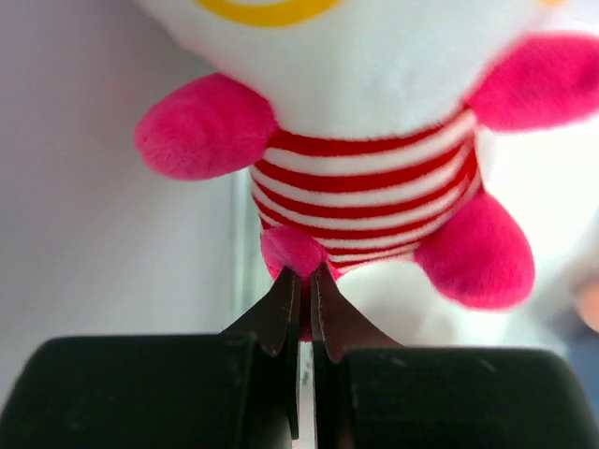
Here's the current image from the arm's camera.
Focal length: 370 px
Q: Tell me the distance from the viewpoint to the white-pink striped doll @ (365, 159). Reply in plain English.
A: From where the picture was taken, the white-pink striped doll @ (365, 159) is about 11.5 centimeters away.
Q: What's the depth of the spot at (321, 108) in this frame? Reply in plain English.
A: The camera depth at the spot at (321, 108) is 10.4 centimeters.
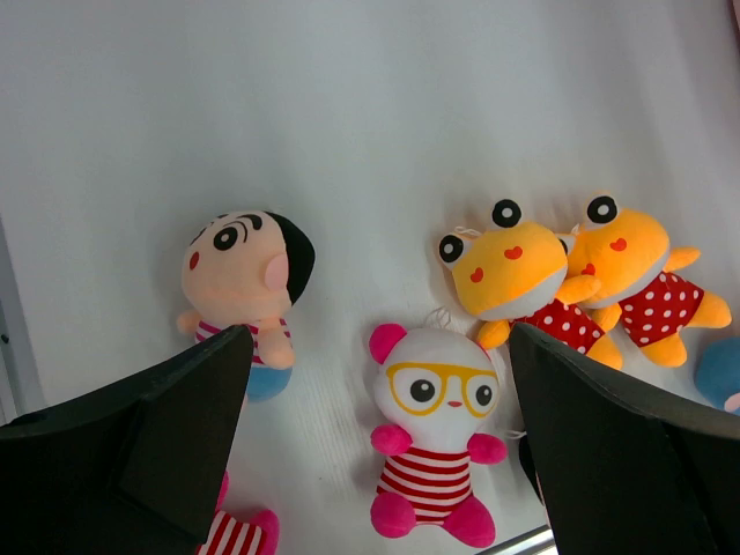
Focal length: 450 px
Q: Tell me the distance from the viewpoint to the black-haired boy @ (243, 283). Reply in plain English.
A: From where the picture was taken, the black-haired boy @ (243, 283) is about 34.6 centimeters away.
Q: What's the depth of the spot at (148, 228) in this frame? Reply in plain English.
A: The camera depth at the spot at (148, 228) is 42.8 centimeters.
